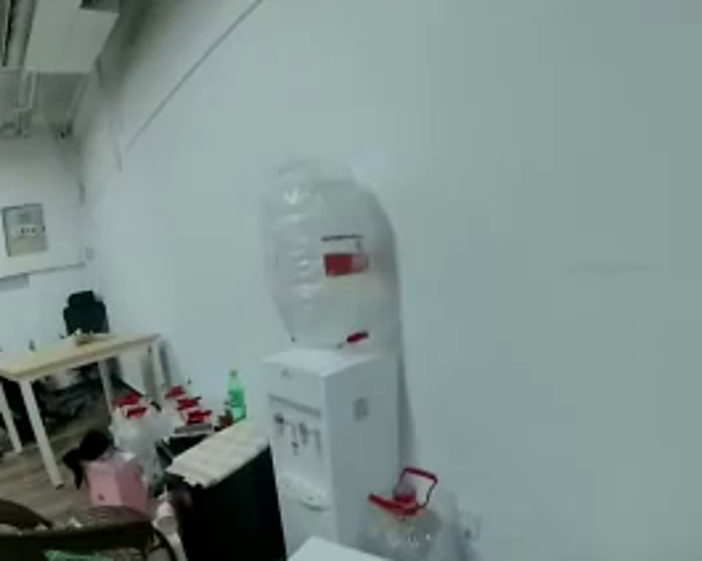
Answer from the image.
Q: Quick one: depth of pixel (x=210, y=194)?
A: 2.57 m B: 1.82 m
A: B
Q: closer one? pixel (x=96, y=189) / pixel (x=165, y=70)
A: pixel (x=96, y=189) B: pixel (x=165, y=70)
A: B
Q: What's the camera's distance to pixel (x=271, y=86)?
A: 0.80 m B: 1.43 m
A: B
